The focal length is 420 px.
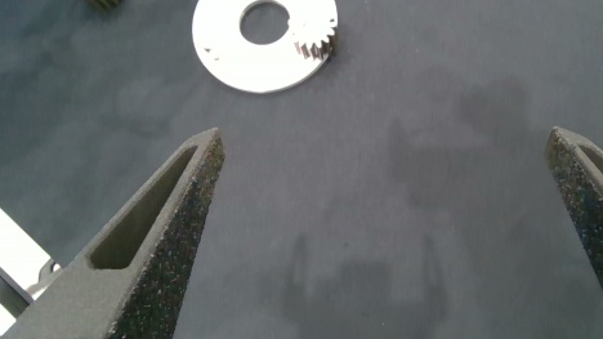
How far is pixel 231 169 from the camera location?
1.262 feet

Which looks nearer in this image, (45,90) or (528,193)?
(528,193)

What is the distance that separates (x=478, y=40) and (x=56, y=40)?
416 millimetres

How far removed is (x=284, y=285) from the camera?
0.36 metres

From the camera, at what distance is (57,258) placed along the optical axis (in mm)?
397

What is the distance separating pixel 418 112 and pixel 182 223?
0.30 m

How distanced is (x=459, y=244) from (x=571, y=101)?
162mm

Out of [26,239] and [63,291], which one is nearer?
[63,291]

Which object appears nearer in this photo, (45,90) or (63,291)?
(63,291)

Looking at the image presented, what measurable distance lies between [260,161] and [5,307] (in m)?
0.28

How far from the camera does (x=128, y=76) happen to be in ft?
1.38

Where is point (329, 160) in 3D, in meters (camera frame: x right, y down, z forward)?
(0.025, -0.008, 0.370)

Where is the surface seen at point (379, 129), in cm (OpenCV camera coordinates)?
(7.0, -3.6, 36.7)

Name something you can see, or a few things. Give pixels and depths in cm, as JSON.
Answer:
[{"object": "disc", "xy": [231, 50], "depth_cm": 39.7}]

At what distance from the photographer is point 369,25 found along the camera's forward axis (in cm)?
38.9

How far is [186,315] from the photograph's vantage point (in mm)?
366

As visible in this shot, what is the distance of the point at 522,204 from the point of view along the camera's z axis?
1.096 ft

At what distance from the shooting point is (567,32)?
0.35m
